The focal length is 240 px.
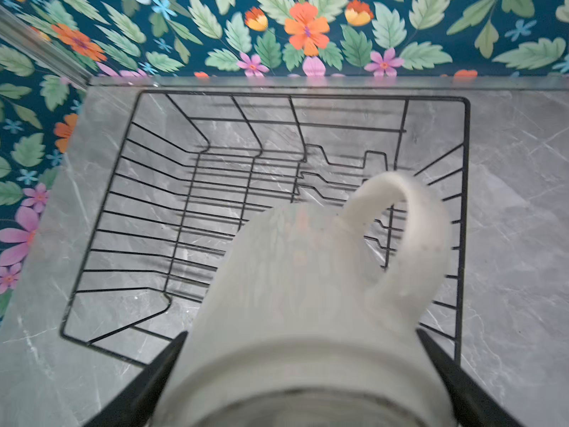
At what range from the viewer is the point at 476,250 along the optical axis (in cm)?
31.4

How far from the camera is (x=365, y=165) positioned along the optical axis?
0.38 metres

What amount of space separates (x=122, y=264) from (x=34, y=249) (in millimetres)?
236

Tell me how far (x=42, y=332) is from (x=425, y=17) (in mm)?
806

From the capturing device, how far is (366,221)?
0.09m

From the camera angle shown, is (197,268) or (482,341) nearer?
(482,341)

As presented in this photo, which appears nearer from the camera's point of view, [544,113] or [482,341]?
[482,341]

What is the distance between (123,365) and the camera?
0.42 metres

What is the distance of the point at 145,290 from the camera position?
0.44 meters

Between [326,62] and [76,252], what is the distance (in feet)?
1.93

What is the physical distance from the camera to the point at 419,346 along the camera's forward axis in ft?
0.22

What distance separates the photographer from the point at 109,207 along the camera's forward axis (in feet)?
1.64

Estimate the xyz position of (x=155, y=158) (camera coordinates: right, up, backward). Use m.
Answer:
(-0.260, 0.105, -0.494)

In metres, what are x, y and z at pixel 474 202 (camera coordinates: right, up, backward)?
(0.270, 0.014, -0.326)

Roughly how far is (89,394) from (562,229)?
2.460 feet

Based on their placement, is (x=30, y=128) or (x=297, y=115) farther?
(x=30, y=128)

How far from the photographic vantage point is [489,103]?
34.4 cm
